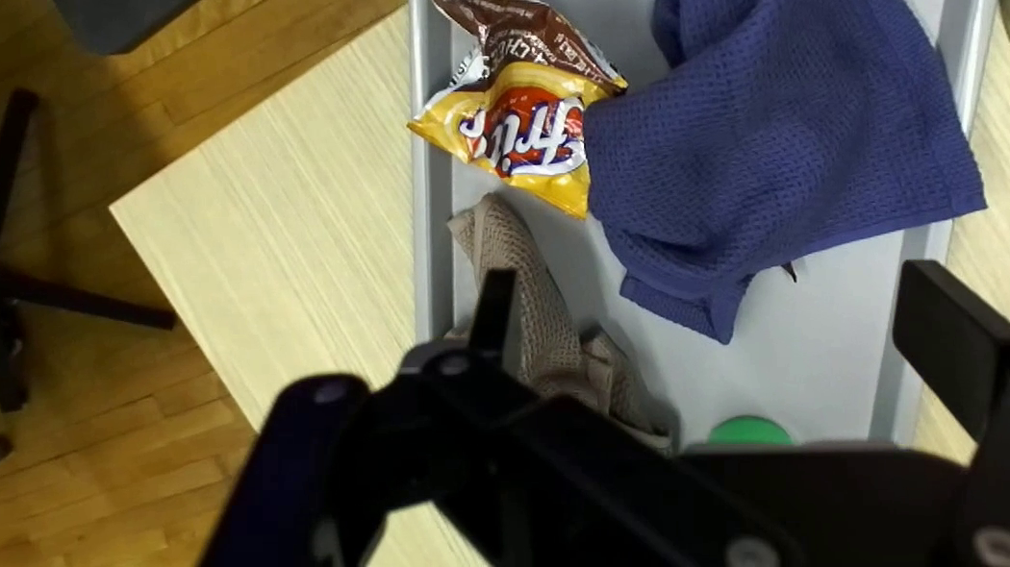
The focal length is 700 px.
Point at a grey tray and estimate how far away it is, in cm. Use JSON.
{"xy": [831, 357], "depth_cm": 41.5}
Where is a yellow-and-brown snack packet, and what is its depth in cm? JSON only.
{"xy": [532, 130], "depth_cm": 39.8}
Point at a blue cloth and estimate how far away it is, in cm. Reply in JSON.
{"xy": [773, 125], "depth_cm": 33.6}
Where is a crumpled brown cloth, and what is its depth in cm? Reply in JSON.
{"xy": [537, 299], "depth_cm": 39.0}
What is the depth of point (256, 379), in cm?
51.8
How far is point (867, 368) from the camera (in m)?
0.41
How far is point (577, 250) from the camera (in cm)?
43.3
